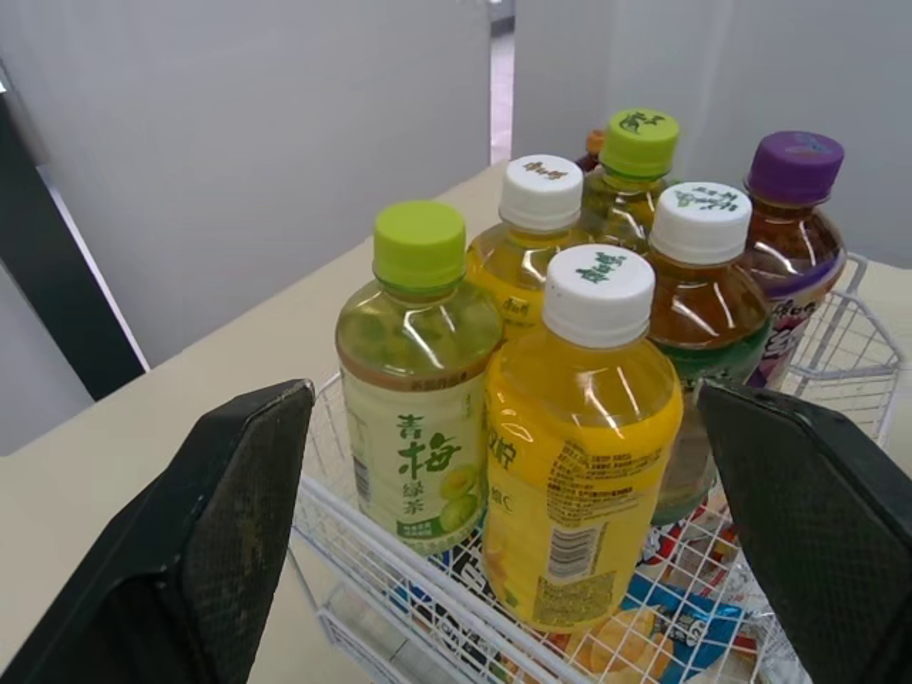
| distance camera to the white cap at <600, 285> | 6 in. |
| the white cap at <600, 285> physical width | 1 in. |
| camera range to the yellow bottle at <584, 395> | 7 in. |
| the yellow bottle at <584, 395> physical width | 2 in. |
